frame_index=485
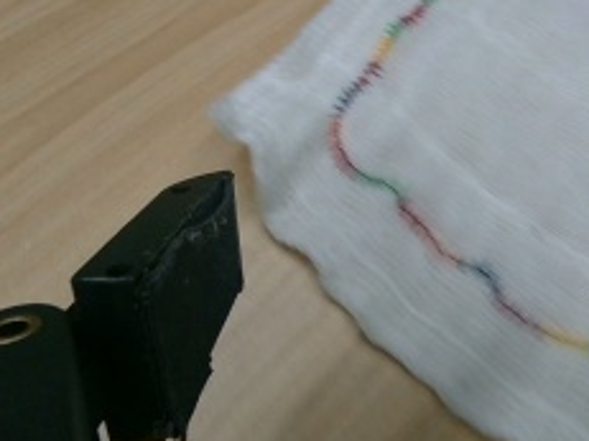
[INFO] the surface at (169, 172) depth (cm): 17
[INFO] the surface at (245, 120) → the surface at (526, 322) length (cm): 10
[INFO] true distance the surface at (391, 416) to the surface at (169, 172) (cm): 9
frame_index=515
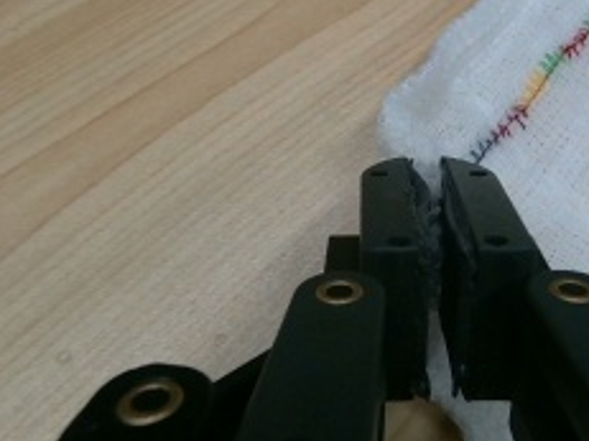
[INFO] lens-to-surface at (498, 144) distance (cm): 12
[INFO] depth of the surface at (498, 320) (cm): 8
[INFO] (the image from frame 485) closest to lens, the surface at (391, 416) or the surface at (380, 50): surface at (391, 416)
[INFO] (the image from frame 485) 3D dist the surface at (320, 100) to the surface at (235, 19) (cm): 5
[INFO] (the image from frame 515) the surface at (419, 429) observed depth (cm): 9
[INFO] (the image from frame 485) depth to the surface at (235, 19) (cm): 20
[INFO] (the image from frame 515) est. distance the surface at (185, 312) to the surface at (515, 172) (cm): 8
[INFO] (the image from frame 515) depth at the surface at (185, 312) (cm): 11
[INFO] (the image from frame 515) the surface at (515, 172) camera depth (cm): 12
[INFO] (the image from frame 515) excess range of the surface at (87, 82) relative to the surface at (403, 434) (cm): 4
